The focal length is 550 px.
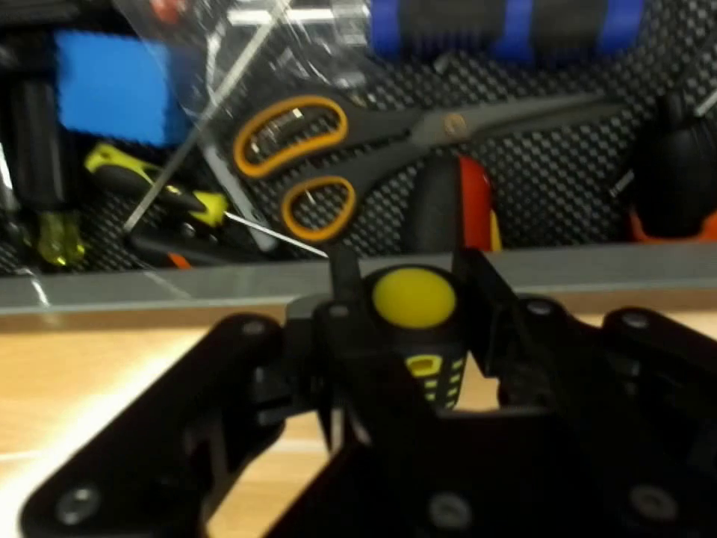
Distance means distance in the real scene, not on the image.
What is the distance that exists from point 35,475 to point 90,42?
0.220 m

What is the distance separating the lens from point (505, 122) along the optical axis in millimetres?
313

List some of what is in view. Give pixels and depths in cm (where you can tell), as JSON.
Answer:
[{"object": "blue block", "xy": [111, 87], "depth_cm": 29.4}, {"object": "blue-banded handle", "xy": [508, 30], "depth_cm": 27.4}, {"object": "screw driver", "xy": [416, 318], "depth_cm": 14.1}, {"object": "black textured liner", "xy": [545, 194]}]

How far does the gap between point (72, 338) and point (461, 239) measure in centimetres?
19.7

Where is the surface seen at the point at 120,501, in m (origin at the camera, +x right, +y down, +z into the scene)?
(-0.033, 0.032, 0.073)

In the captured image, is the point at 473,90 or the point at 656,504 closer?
the point at 656,504

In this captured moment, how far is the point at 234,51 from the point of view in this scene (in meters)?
0.297

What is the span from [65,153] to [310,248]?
0.495 ft

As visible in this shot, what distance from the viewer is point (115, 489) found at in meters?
0.075

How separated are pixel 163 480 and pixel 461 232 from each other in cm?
24.4

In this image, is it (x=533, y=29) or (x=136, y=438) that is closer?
(x=136, y=438)

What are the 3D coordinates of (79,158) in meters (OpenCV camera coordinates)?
(-0.166, -0.066, 0.319)

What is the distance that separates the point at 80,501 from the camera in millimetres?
73

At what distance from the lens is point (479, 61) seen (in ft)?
0.985

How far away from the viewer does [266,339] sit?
115mm

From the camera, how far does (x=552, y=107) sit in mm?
310

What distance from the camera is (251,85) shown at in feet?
1.030
